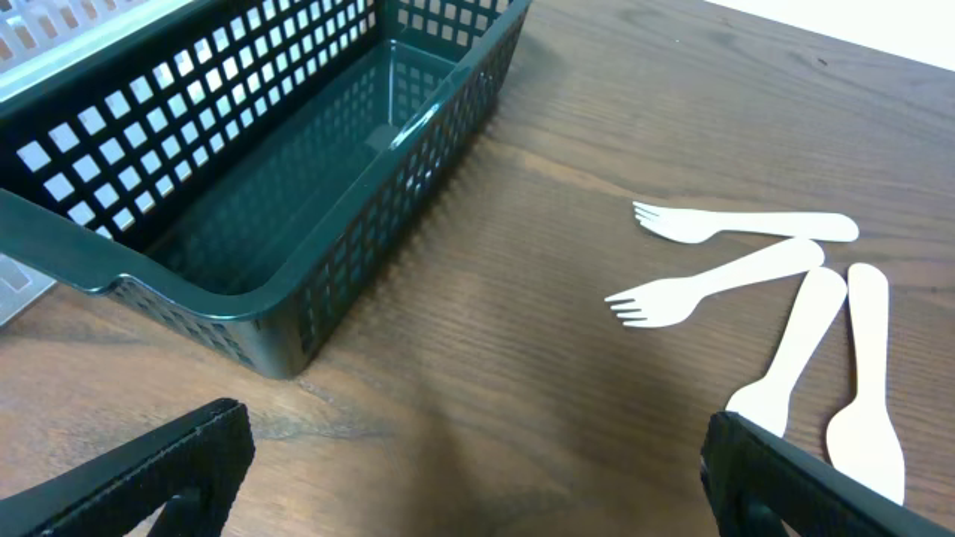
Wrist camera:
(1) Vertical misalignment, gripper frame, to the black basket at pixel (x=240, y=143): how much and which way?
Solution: 0.8 inches up
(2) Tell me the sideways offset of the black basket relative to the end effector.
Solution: 5.2 inches left
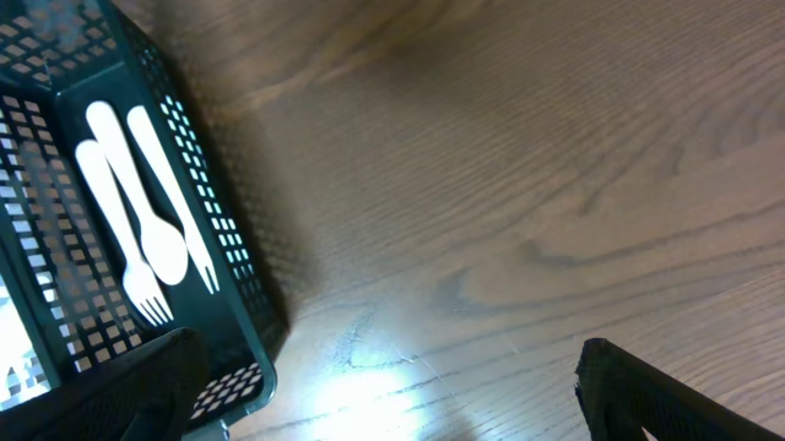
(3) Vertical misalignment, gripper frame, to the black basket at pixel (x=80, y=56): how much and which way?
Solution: 2.3 inches up
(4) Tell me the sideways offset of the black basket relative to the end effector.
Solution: 9.3 inches left
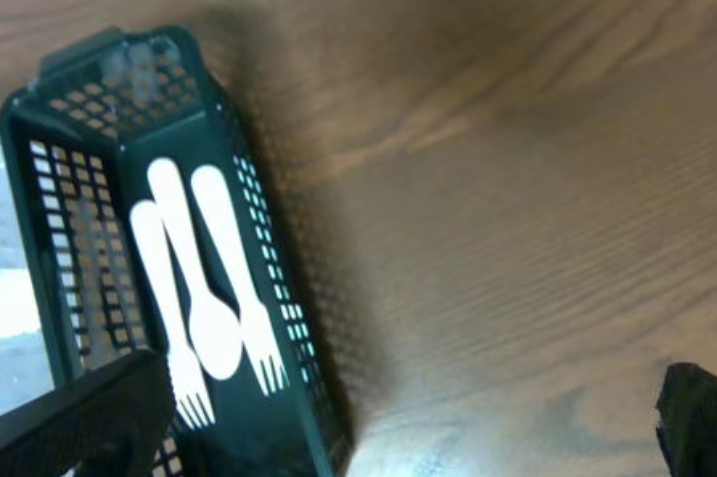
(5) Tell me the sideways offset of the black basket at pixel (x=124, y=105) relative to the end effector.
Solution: 7.5 inches left
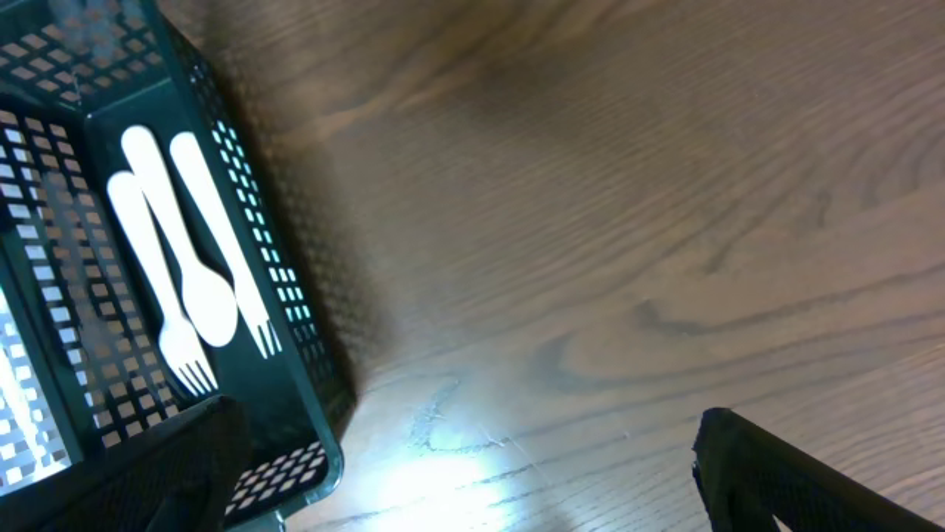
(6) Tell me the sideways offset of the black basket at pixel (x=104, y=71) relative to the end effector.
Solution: 9.1 inches left
